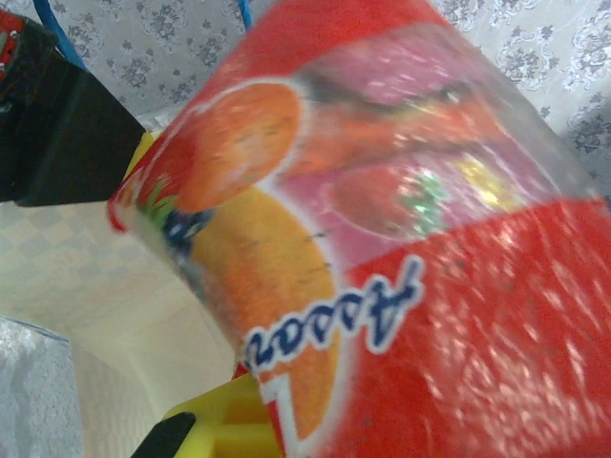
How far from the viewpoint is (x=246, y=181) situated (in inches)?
2.73

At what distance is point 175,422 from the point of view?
0.061 metres

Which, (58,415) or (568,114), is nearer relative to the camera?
(58,415)

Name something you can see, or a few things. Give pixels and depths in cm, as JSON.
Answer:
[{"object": "bag", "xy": [420, 315], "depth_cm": 5.2}]

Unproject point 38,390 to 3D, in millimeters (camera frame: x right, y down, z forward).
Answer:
(-268, 161, 369)

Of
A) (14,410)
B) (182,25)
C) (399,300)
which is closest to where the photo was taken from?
(399,300)

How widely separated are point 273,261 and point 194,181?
1.15 inches

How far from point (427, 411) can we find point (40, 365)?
456mm

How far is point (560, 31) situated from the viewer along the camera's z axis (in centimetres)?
38.9

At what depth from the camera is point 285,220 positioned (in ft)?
0.204

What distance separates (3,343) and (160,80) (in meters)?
0.409

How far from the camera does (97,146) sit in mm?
154

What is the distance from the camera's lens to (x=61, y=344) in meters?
0.391

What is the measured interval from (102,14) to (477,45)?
47.2cm

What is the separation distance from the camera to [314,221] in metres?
0.060

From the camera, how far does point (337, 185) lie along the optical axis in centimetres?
6.3

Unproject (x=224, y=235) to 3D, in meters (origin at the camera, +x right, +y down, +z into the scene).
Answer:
(-0.015, 0.001, 0.067)

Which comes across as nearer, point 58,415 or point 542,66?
point 58,415
